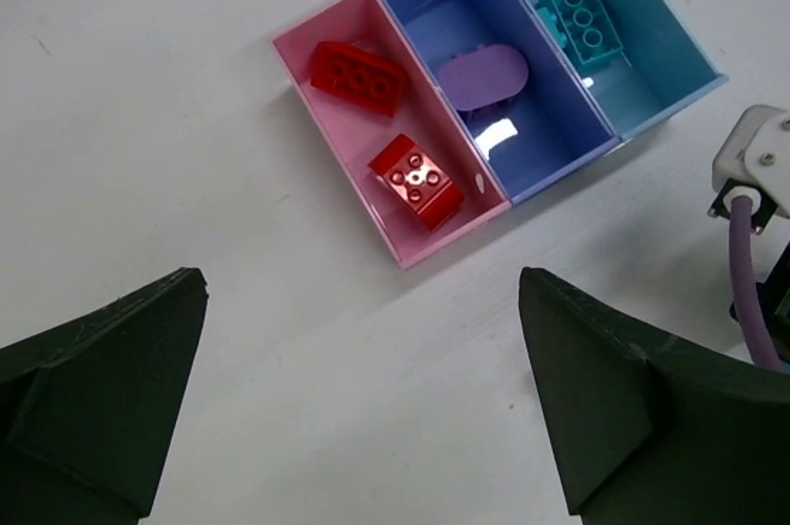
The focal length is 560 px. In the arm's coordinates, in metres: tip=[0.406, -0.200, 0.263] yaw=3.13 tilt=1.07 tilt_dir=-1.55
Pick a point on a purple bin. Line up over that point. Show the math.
Purple bin: pixel (446, 27)
Going straight down, the gripper lands at: (395, 306)
Error right in the picture: about 0.043 m
Error up in the picture: about 0.204 m
Picture right, in the arm's axes = (cos(yaw), sin(yaw)) = (cos(3.13), sin(3.13)) = (-1.000, 0.012)
Picture up, in the arm's axes = (-sin(yaw), cos(yaw)) = (-0.012, -1.000)
Move = error right * picture right + error up * picture up = 0.043 * (-1.000, 0.012) + 0.204 * (-0.012, -1.000) = (-0.045, -0.203) m
Goal = tip + move = (0.406, -0.200) + (-0.045, -0.203) = (0.361, -0.403) m
Distance to move = sqrt((-0.045)^2 + (-0.203)^2) = 0.208 m
Lined up before moving (within 0.02 m)? 0.208 >= 0.02, so no
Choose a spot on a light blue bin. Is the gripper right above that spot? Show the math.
Light blue bin: pixel (638, 56)
Going straight down, the gripper lands at: (395, 306)
Error right in the picture: about 0.175 m
Error up in the picture: about 0.170 m
Picture right, in the arm's axes = (cos(yaw), sin(yaw)) = (cos(3.13), sin(3.13)) = (-1.000, 0.012)
Picture up, in the arm's axes = (-sin(yaw), cos(yaw)) = (-0.012, -1.000)
Move = error right * picture right + error up * picture up = 0.175 * (-1.000, 0.012) + 0.170 * (-0.012, -1.000) = (-0.177, -0.168) m
Goal = tip + move = (0.406, -0.200) + (-0.177, -0.168) = (0.229, -0.368) m
Distance to move = sqrt((-0.177)^2 + (-0.168)^2) = 0.244 m
Lined up (within 0.02 m)? 0.244 >= 0.02, so no
